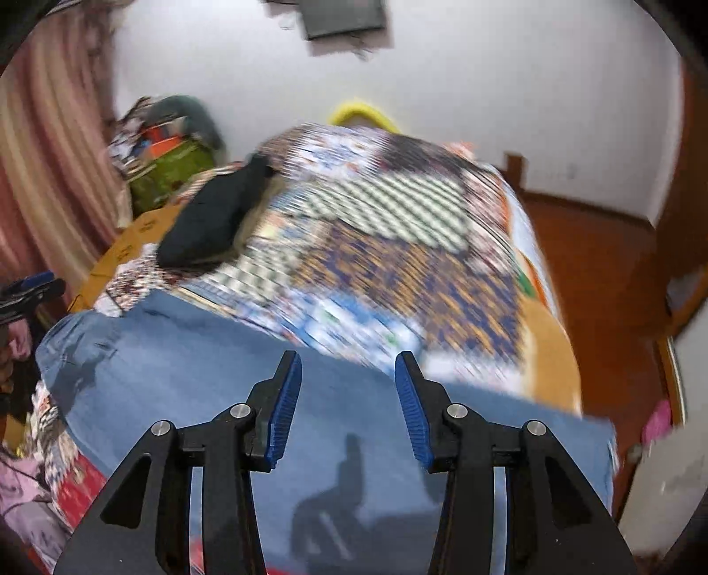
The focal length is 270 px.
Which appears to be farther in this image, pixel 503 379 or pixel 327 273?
pixel 327 273

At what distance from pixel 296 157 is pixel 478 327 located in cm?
55.3

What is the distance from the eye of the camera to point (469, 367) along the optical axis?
23.9 cm

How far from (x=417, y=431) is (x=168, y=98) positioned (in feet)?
6.554

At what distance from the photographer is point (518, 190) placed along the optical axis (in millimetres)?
737

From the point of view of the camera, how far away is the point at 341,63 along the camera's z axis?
3.331 feet

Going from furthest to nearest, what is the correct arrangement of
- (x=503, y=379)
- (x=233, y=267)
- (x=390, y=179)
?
(x=390, y=179), (x=233, y=267), (x=503, y=379)

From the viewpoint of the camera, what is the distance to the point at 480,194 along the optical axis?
426mm

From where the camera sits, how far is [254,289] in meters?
0.343

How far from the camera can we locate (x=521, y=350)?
0.237 m

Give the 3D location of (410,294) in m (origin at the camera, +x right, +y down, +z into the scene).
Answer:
(0.079, 0.001, 0.315)

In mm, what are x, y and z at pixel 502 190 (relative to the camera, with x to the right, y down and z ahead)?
(310, -202, 441)

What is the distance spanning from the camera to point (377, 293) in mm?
321

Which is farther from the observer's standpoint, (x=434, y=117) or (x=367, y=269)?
(x=434, y=117)

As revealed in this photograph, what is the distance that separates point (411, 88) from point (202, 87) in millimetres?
1256

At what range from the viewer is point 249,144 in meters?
1.469

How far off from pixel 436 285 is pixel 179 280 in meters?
0.461
